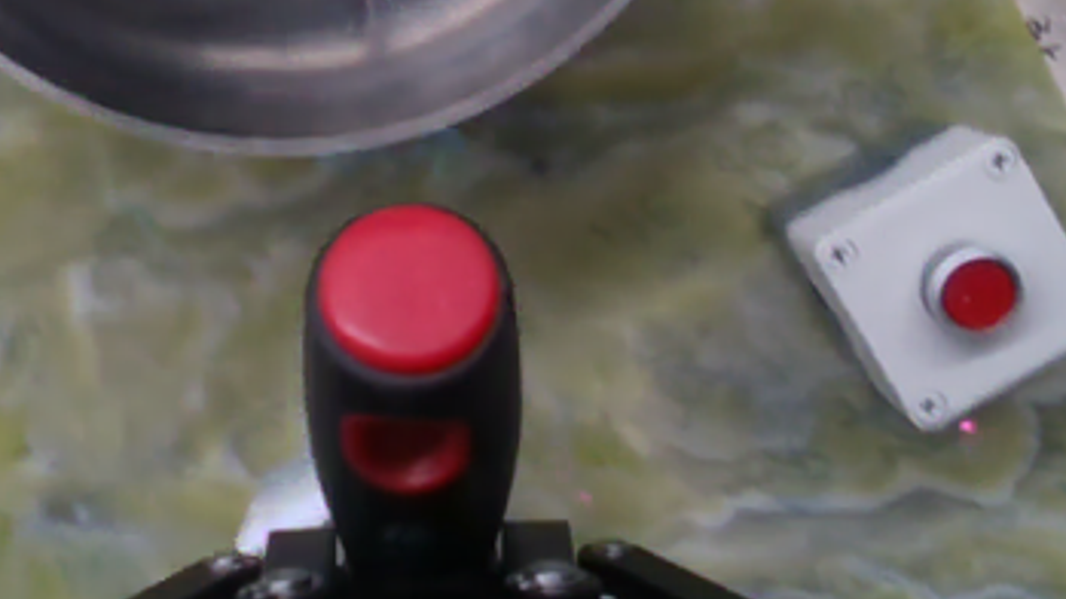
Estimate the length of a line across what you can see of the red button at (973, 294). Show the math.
True size ≈ 2.6 cm
Endpoints: (939, 294), (1018, 294)
Size in the image = 1018 − 939 = 79 px
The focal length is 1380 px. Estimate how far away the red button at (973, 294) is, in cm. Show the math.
Distance = focal length × true size / size in the image = 1380 × 2.6 / 79 = 45.4 cm
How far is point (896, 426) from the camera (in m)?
0.55
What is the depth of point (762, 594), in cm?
55.8
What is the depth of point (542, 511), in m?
0.55
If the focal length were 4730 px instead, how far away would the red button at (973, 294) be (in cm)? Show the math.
Distance = focal length × true size / size in the image = 4730 × 2.6 / 79 = 155.7 cm
